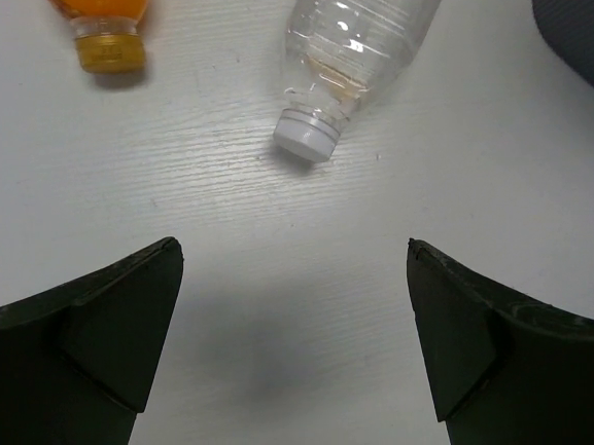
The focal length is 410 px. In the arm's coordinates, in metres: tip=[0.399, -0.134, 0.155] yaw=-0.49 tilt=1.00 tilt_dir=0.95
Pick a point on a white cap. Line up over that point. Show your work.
White cap: pixel (309, 137)
Going straight down, the gripper lands at: (262, 244)
Offset right in the picture ≈ 0.022 m
Offset up in the picture ≈ 0.064 m
Picture right, in the arm's axes = (cos(yaw), sin(yaw)) = (cos(-0.49), sin(-0.49)) = (0.882, -0.471)
Picture up, in the arm's axes = (-sin(yaw), cos(yaw)) = (0.471, 0.882)
Move = offset right × picture right + offset up × picture up = 0.022 × (0.882, -0.471) + 0.064 × (0.471, 0.882) = (0.050, 0.046) m
Goal = tip + move = (0.399, -0.134) + (0.050, 0.046) = (0.449, -0.088) m
Length of the move = √(0.050² + 0.046²) = 0.068 m
Already lined up (within 0.02 m)? 0.068 ≥ 0.02, so no
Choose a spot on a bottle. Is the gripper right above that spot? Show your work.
Bottle: pixel (367, 5)
Going straight down, the gripper lands at: (262, 244)
Offset right in the picture ≈ 0.050 m
Offset up in the picture ≈ 0.136 m
Picture right, in the arm's axes = (cos(yaw), sin(yaw)) = (cos(-0.49), sin(-0.49)) = (0.882, -0.471)
Picture up, in the arm's axes = (-sin(yaw), cos(yaw)) = (0.471, 0.882)
Move = offset right × picture right + offset up × picture up = 0.050 × (0.882, -0.471) + 0.136 × (0.471, 0.882) = (0.108, 0.096) m
Goal = tip + move = (0.399, -0.134) + (0.108, 0.096) = (0.507, -0.038) m
Length of the move = √(0.108² + 0.096²) = 0.144 m
Lined up (within 0.02 m)? 0.144 ≥ 0.02, so no
